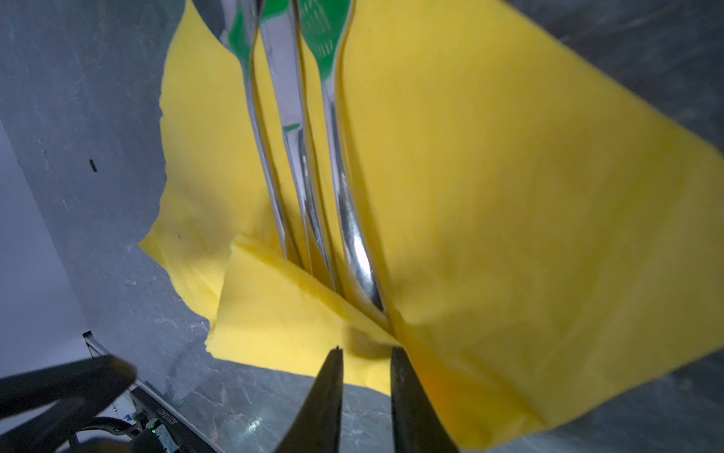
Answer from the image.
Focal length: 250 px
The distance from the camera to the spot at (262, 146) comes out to 0.11 m.
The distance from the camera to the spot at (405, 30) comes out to 0.07 m.
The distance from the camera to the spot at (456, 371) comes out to 0.09 m.
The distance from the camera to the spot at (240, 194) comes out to 0.12 m.
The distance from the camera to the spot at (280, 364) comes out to 0.12 m.
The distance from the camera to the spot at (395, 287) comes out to 0.09 m.
